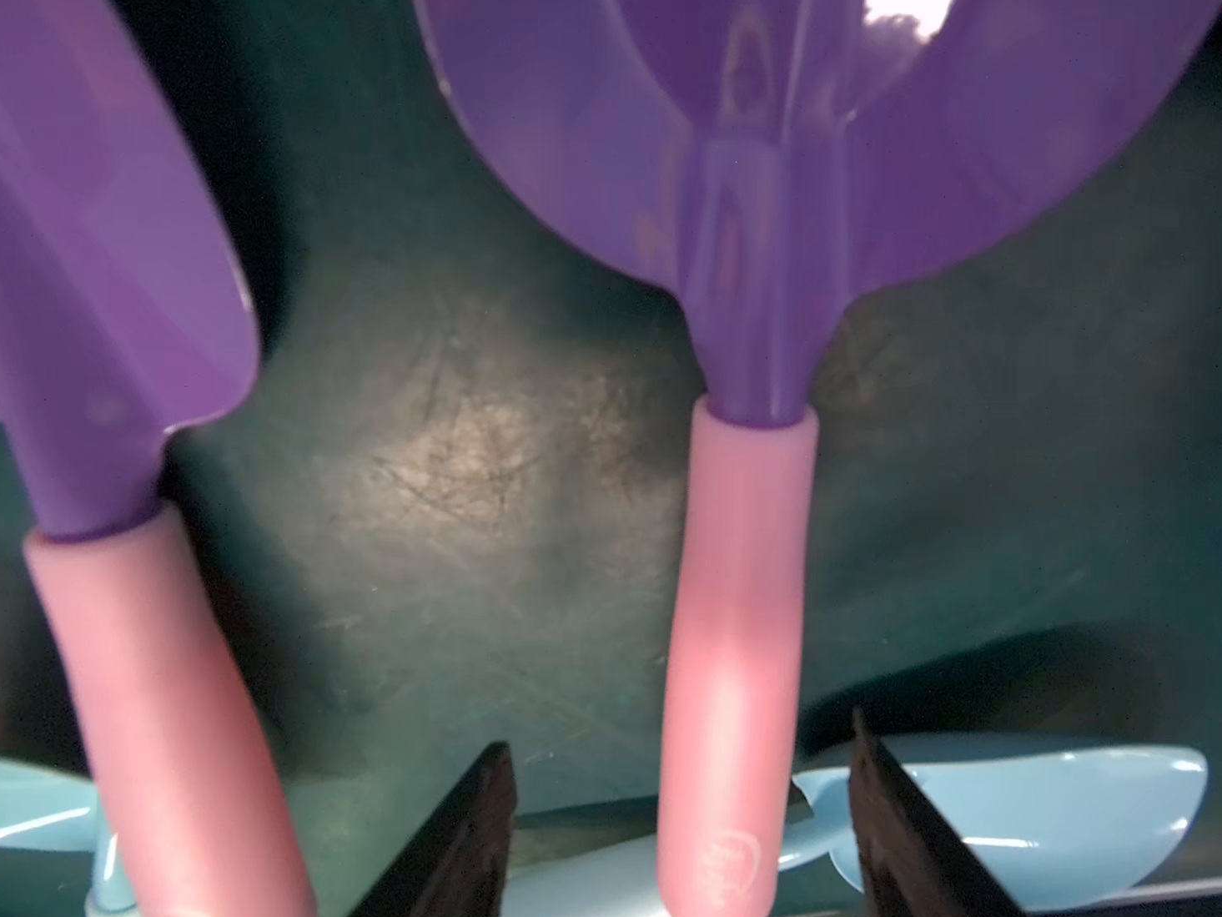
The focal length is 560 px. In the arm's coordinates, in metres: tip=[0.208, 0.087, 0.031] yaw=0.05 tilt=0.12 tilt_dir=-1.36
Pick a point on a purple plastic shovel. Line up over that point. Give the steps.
Purple plastic shovel: pixel (62, 317)
Where the gripper would land: (674, 788)
Error right in the picture ≈ -0.081 m
Error up in the picture ≈ 0.069 m
Picture right, in the arm's axes = (cos(yaw), sin(yaw)) = (cos(0.05), sin(0.05)) = (0.999, 0.050)
Picture up, in the arm's axes = (-sin(yaw), cos(yaw)) = (-0.050, 0.999)
Move = error right × picture right + error up × picture up = -0.081 × (0.999, 0.050) + 0.069 × (-0.050, 0.999) = (-0.084, 0.065) m
Goal = tip + move = (0.208, 0.087) + (-0.084, 0.065) = (0.124, 0.152) m
Length of the move = √((-0.084)² + 0.065²) = 0.106 m
Lined up before the move (within 0.02 m)? 0.106 ≥ 0.02, so no
